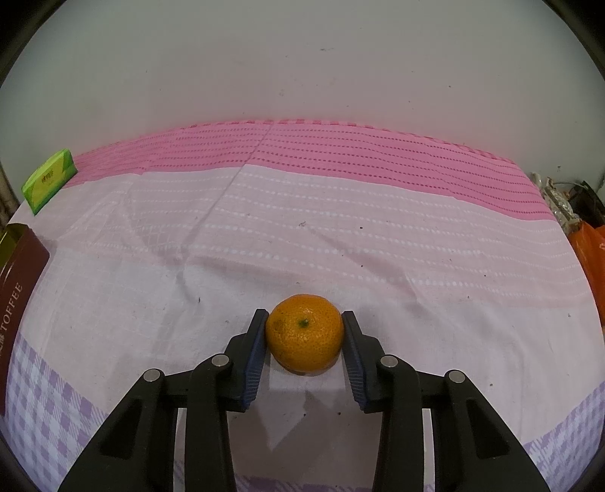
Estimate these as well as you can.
I need to know which is nearer the camera, the point at (181, 432) or the point at (394, 91).
point at (181, 432)
From where this photo was taken, how far away is the point at (298, 452), in mm?
81
Distance between the point at (411, 119) and the point at (178, 346) please
I need it in mm.
396
Which is closer to where the photo was taken from, the point at (411, 119) or the point at (348, 405)?
point at (348, 405)
Compute the norm of the vector from the point at (181, 432) to the point at (394, 91). I need it in mm.
423
